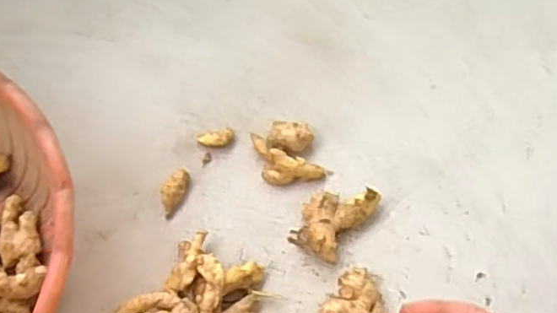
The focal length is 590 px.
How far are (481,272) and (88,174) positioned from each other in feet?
1.286

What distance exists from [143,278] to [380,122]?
28.6 centimetres

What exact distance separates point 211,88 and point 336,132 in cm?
13.9

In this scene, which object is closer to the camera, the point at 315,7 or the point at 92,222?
the point at 92,222

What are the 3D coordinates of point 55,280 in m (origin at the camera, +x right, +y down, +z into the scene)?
(-0.173, 0.096, 0.432)

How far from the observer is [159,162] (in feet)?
1.961

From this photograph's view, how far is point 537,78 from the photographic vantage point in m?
0.660

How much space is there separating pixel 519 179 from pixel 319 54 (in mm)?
235

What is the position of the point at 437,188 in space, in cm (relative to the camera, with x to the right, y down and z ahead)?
(15.3, 3.4, 60.9)

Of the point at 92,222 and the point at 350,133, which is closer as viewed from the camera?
the point at 92,222

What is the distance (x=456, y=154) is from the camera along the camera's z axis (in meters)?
0.622

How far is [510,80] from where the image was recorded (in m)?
0.657

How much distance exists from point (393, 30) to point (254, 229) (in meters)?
0.269

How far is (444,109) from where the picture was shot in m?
0.640

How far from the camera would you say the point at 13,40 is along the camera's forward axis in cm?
63.3

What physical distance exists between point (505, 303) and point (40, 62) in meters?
0.525

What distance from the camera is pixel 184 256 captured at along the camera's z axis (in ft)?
1.785

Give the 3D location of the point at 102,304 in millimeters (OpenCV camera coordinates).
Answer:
(-170, 142, 541)

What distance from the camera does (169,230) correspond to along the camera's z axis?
57.2 centimetres

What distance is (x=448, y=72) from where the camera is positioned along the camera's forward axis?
0.658m

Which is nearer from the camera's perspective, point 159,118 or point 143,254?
point 143,254
